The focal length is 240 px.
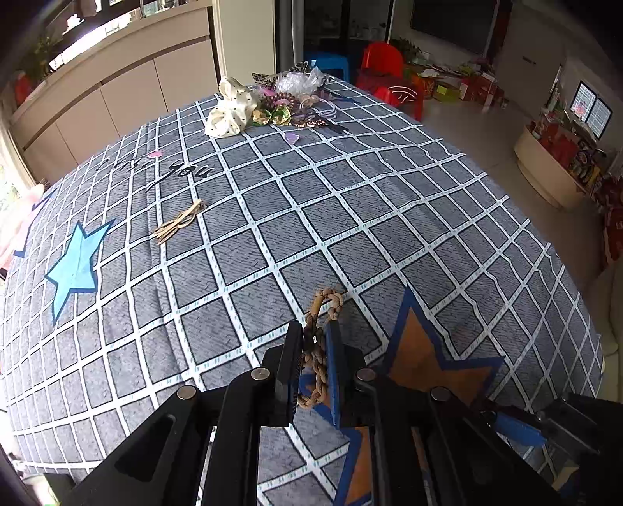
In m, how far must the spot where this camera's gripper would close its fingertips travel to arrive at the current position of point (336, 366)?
0.049

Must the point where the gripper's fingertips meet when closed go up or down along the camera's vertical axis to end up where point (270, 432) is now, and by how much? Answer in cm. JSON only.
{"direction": "down", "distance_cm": 6.1}

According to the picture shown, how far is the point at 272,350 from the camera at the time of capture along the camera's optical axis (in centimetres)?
9.5

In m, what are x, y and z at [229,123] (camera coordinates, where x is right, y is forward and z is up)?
(-0.103, 0.243, 0.175)

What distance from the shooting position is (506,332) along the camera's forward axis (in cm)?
14.4

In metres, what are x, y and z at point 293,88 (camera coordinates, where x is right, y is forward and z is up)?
(-0.031, 0.277, 0.256)

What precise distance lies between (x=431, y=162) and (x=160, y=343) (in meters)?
0.329

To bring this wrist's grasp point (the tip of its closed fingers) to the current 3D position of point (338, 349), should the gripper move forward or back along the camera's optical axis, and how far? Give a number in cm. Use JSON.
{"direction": "back", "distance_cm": 3.8}

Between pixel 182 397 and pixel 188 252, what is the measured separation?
5.19 inches

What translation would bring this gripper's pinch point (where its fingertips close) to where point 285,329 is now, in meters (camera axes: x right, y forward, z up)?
(-0.018, 0.015, -0.004)

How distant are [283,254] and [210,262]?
55mm

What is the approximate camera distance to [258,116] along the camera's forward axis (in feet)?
0.829

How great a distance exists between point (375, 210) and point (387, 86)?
1.351 metres

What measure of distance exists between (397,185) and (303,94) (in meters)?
0.210

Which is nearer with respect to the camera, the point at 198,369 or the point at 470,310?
the point at 198,369

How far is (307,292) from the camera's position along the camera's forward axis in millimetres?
158

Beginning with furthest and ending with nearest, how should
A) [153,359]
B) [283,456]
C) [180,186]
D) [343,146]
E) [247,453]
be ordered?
[343,146]
[180,186]
[153,359]
[283,456]
[247,453]

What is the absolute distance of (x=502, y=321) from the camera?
0.150 m

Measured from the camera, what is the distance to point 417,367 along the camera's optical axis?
0.135 meters

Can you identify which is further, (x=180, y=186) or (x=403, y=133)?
(x=403, y=133)

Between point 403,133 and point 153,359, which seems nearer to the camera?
point 153,359

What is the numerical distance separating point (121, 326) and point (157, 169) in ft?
0.617

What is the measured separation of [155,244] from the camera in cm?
17.4

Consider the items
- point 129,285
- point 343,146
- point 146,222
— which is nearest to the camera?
point 129,285

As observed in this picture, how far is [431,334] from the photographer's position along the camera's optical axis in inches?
5.73

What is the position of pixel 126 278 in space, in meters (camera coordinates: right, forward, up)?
(-0.156, 0.155, -0.010)

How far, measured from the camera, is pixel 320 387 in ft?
0.385
